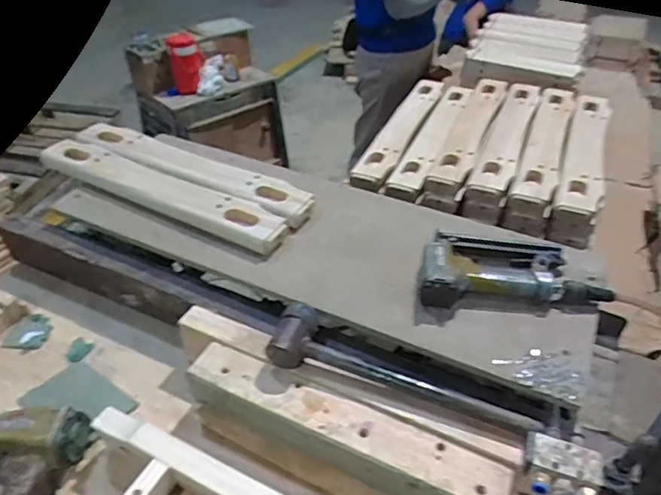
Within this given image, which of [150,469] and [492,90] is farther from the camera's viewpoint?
[492,90]

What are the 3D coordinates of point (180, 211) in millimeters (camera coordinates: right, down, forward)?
(-240, -58, 847)

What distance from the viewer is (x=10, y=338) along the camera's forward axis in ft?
2.681

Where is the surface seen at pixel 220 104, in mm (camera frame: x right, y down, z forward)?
(-492, -644, 2383)

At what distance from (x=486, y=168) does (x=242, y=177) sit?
1.419 feet

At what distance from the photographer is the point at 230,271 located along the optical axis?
776mm

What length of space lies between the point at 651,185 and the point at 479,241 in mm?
733

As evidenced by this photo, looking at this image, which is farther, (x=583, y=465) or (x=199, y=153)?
(x=199, y=153)

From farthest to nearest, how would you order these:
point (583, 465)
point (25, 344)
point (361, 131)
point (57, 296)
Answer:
point (361, 131) > point (57, 296) > point (25, 344) > point (583, 465)

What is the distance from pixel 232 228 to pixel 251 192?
8.8cm

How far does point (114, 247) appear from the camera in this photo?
2.808 feet

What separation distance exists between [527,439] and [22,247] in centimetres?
84.5

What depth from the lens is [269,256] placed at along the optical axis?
0.781 m

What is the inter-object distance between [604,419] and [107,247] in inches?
30.73

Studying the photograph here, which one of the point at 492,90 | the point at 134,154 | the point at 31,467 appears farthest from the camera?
the point at 492,90

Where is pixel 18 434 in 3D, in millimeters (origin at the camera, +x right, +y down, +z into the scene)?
(-368, 220, 625)

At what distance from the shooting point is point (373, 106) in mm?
2270

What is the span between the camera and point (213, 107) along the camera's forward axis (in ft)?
7.708

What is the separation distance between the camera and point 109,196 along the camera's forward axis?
905 mm

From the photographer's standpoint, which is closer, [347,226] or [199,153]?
[347,226]

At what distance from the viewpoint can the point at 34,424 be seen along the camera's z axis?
0.635 m

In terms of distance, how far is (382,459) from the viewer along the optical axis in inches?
23.00

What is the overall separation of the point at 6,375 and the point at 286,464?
0.441 m
